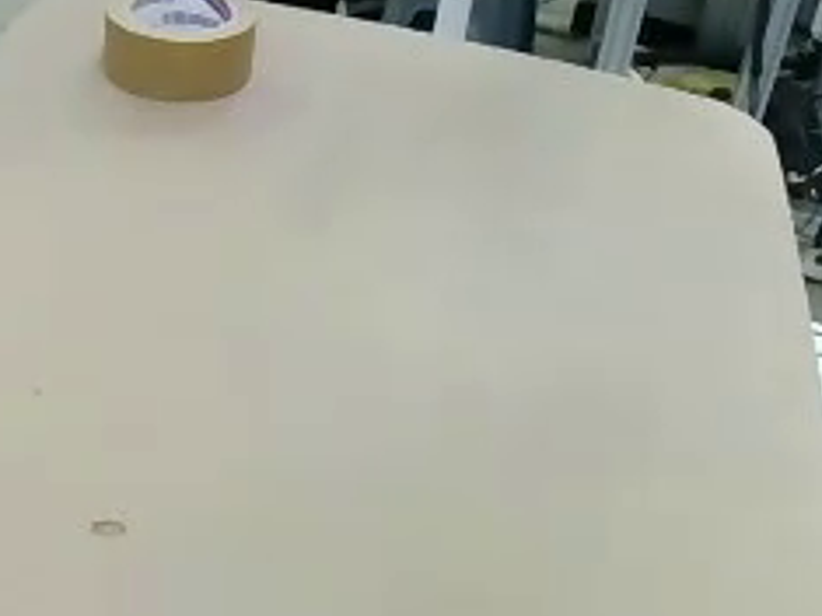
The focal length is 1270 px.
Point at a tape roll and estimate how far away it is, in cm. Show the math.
Position in the image: (183, 40)
Endpoints: (101, 36), (254, 52)
Size in the image = √((254 − 101)² + (52 − 36)²) = 154 px
Actual size ≈ 10.6 cm
Distance = focal length × actual size ÷ size in the image = 1270 × 10.6 ÷ 154 = 87.4 cm
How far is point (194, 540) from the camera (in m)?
0.57
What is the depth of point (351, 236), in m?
0.76
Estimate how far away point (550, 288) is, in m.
0.74
